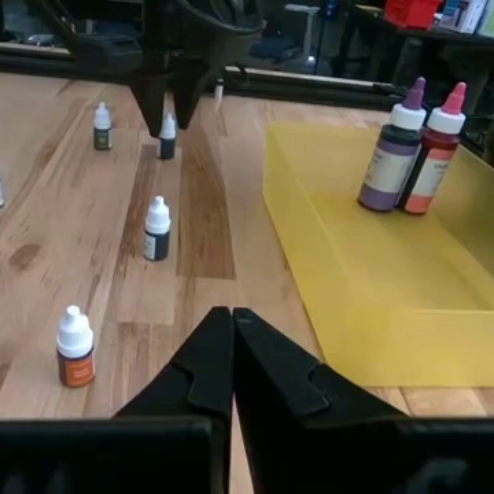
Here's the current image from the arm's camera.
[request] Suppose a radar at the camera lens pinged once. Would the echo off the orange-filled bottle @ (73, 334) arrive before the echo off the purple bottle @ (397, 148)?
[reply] yes
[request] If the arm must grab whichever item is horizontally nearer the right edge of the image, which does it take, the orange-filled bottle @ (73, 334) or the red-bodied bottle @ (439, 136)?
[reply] the red-bodied bottle
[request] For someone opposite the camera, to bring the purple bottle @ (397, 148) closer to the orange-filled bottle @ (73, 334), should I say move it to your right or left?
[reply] right
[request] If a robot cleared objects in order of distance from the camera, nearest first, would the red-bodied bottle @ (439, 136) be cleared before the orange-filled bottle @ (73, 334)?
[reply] no
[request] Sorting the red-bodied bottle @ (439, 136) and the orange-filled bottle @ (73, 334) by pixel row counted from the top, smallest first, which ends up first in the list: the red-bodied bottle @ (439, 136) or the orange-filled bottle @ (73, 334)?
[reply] the red-bodied bottle
